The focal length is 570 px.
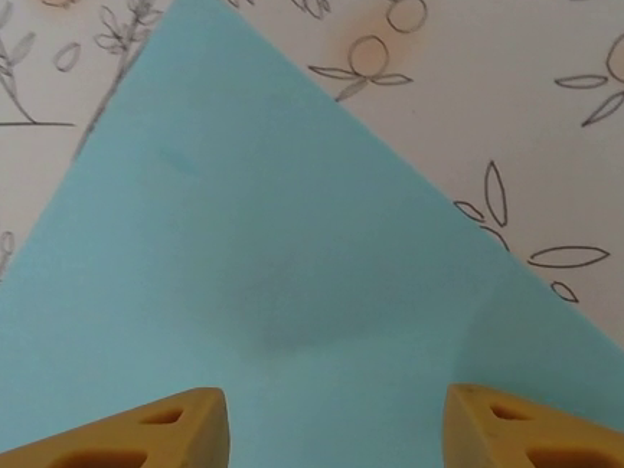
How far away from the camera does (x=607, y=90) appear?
81 millimetres

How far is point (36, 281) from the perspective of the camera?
0.126m

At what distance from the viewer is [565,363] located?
88 millimetres

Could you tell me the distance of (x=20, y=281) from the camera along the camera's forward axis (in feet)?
0.421

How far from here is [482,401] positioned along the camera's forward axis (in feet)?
0.275

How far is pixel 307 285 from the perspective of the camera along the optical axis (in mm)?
103

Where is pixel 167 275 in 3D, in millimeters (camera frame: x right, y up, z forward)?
(-28, -8, 114)

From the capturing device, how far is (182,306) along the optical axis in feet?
0.372

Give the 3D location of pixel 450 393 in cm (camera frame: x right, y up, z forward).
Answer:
(2.2, -2.5, 8.9)

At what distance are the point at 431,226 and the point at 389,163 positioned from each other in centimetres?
1.3

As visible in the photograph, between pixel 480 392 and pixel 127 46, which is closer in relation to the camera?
pixel 480 392

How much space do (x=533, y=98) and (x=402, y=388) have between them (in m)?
0.053

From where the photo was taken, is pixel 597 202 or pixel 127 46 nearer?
pixel 597 202

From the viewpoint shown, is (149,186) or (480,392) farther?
(149,186)

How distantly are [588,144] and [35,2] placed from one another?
109 mm

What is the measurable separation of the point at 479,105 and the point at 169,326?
7.2 centimetres

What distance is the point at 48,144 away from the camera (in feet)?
0.392
